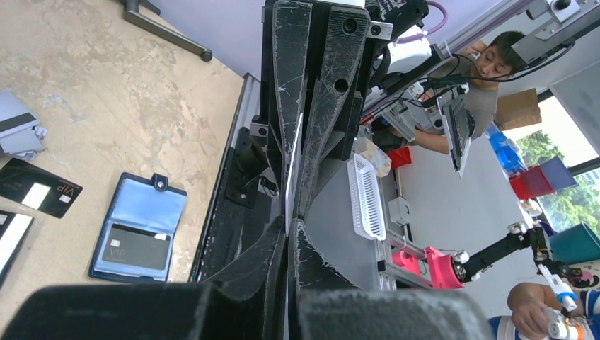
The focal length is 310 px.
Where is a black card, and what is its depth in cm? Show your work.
Position in the image: (32, 187)
Endpoints: (30, 206), (44, 170)
Span in the image = √((44 − 30)² + (206 − 170)²) = 39 px
Actual span ≈ 5.2 cm
Distance from the camera = focal length × actual span ÷ span in the image = 310 × 5.2 ÷ 39 = 41.3 cm
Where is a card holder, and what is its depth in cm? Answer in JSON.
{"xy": [134, 244], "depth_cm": 43.8}
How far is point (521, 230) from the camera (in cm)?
89.8
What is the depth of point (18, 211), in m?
0.374
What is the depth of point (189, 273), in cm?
49.0
